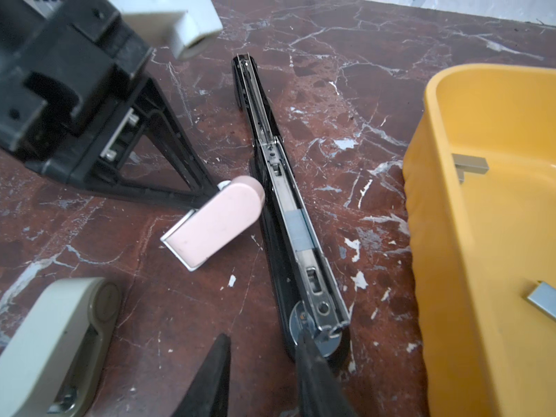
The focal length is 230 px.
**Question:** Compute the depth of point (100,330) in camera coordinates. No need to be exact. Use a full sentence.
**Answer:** The camera is separated from point (100,330) by 0.12 m.

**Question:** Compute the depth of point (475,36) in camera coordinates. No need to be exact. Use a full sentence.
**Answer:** The camera is separated from point (475,36) by 0.36 m.

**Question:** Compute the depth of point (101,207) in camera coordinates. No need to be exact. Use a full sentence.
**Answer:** The camera is separated from point (101,207) by 0.18 m.

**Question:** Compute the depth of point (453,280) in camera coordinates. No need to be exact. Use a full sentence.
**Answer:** The camera is separated from point (453,280) by 0.10 m.

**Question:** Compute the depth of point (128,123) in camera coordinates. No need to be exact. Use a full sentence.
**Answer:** The camera is separated from point (128,123) by 0.11 m.

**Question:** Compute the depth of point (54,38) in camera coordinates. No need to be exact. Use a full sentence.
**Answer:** The camera is separated from point (54,38) by 0.08 m.

